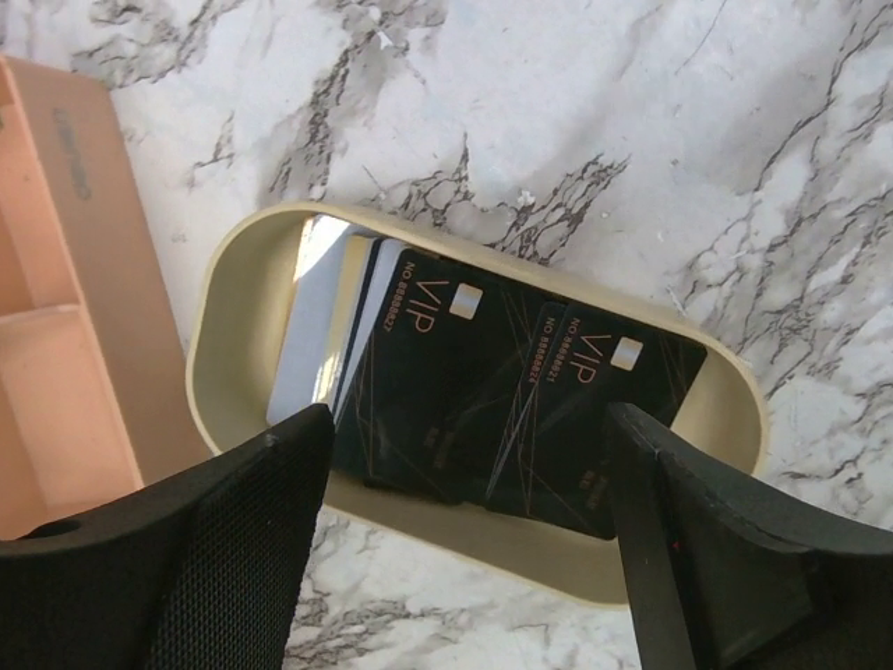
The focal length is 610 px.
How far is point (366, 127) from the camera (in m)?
0.222
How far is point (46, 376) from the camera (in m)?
0.234
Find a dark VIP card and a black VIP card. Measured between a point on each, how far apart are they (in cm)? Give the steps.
Dark VIP card: pixel (452, 328), depth ≈ 21.0 cm
Black VIP card: pixel (616, 362), depth ≈ 21.6 cm
Difference in the image plane ≈ 5.9 cm
Depth difference = 21.6 − 21.0 = 0.6 cm
Total distance = √(difference in the image plane² + depth difference²) = √(5.9² + 0.6²) = 5.9 cm
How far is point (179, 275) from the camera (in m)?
0.244
